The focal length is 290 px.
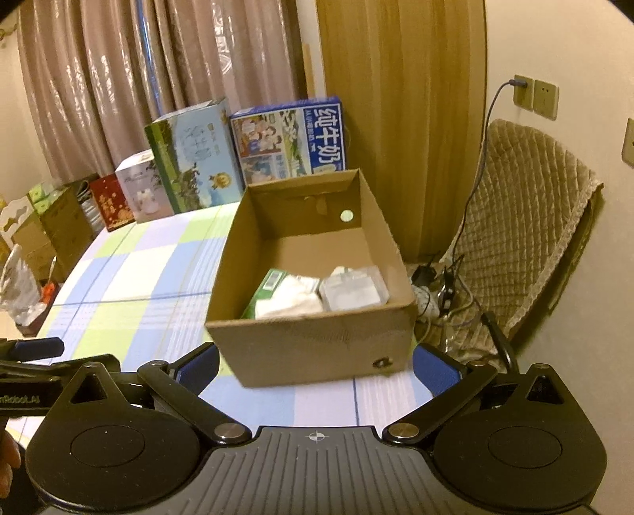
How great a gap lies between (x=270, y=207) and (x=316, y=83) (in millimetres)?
623

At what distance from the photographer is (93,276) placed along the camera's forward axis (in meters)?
0.597

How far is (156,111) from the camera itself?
4.199 feet

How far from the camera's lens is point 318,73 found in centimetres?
76.3

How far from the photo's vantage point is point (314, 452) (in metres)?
0.051

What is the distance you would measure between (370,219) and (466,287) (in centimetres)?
56.8

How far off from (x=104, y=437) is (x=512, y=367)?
0.464 metres

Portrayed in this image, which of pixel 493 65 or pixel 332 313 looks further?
pixel 493 65

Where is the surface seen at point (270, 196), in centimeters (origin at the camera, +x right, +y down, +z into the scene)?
(-8.8, -14.7, 54.2)

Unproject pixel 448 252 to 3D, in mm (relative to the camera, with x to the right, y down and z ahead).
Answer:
(452, -76, 948)

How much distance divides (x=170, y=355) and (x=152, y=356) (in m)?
0.037

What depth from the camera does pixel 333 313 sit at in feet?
0.904

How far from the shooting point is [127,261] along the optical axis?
2.059ft

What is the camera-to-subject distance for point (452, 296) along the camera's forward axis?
2.562 feet

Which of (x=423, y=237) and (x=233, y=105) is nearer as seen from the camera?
(x=423, y=237)

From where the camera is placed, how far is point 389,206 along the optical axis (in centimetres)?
94.6

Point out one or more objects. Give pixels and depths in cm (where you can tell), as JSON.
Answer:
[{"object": "floor", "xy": [7, 329]}, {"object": "green packet", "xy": [264, 291], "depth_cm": 41.4}, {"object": "open cardboard box", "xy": [317, 341], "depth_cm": 29.8}, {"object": "clear plastic case", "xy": [353, 291]}]
